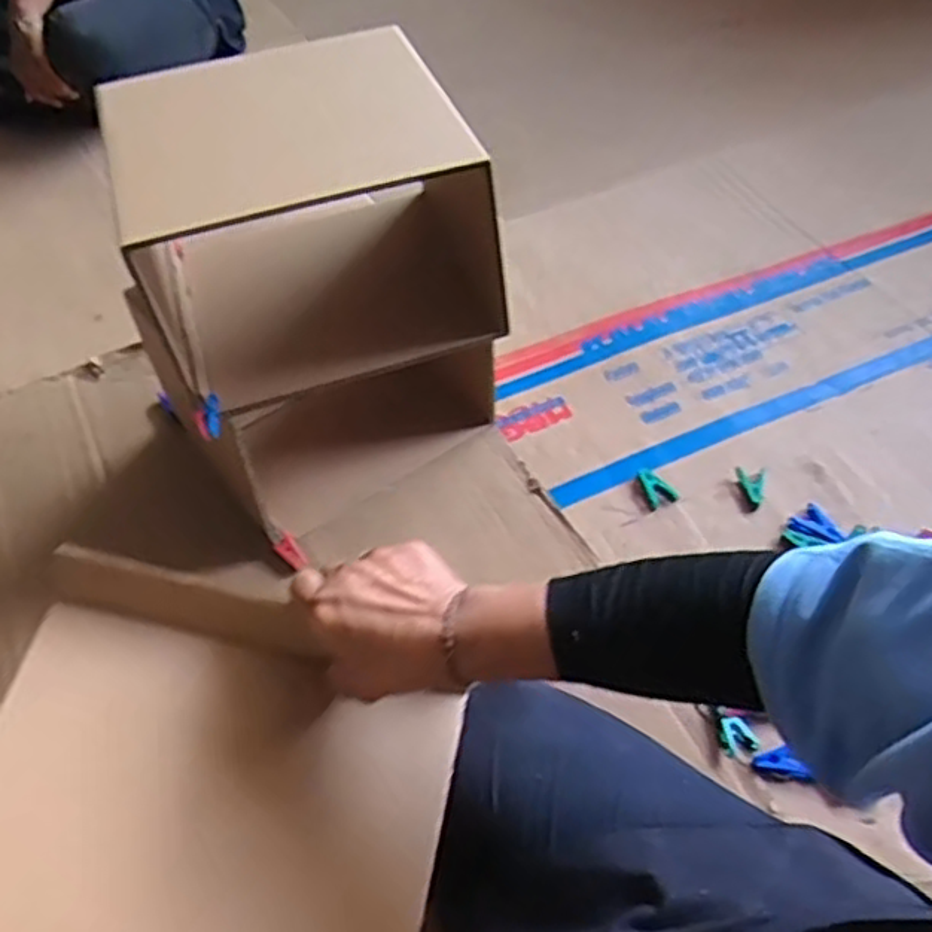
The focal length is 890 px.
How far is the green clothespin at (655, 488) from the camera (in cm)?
96.5
